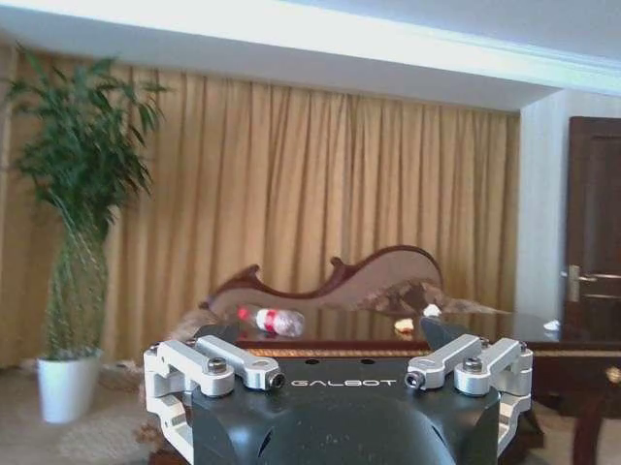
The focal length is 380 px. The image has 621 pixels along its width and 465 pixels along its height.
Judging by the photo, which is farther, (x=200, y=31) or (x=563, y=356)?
(x=200, y=31)

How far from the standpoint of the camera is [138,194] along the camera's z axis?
2.939 metres

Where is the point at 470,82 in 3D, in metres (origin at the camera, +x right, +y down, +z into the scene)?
(1.142, -1.123, 2.752)

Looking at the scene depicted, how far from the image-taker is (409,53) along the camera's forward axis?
250.6cm

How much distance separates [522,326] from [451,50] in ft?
6.640

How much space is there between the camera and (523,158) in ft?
10.130

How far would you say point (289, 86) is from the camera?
10.429ft

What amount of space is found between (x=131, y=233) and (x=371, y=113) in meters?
2.207

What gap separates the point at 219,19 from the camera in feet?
7.481

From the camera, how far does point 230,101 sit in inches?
121.44

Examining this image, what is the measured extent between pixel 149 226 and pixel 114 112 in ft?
2.991

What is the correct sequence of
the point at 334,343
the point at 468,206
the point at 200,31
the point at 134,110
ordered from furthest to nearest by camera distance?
1. the point at 468,206
2. the point at 134,110
3. the point at 200,31
4. the point at 334,343

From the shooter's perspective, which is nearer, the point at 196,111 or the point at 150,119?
the point at 150,119

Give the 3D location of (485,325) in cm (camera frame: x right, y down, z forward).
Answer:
(57.8, 29.5, 126.9)

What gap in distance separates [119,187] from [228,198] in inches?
38.08

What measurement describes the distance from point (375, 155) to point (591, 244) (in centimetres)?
170.7

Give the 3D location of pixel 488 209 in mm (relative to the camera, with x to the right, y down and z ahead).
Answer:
(1639, -260, 3545)

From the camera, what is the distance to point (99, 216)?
7.474 feet

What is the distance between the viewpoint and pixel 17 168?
6.717 ft

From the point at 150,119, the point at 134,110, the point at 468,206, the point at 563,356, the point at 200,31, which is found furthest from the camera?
the point at 468,206

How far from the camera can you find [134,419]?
7.179 feet

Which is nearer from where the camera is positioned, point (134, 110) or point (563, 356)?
point (563, 356)

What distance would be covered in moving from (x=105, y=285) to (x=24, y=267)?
38.44 inches
